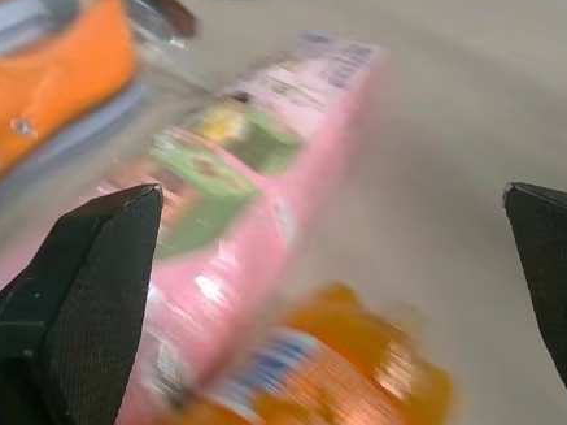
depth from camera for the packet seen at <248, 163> Approx. 19.8 centimetres
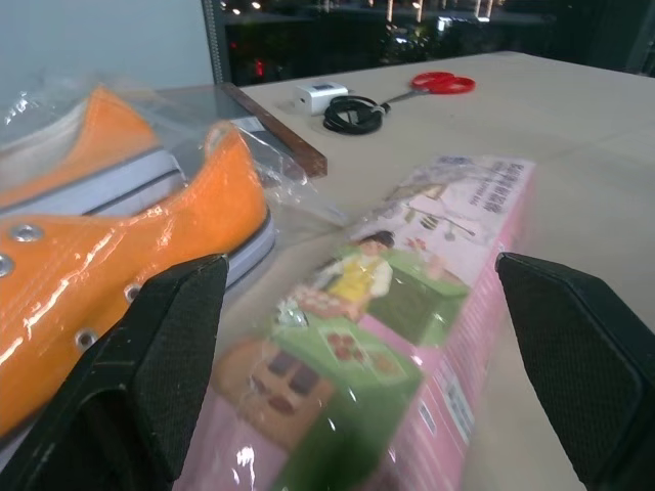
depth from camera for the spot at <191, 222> Approx. 16.7 centimetres
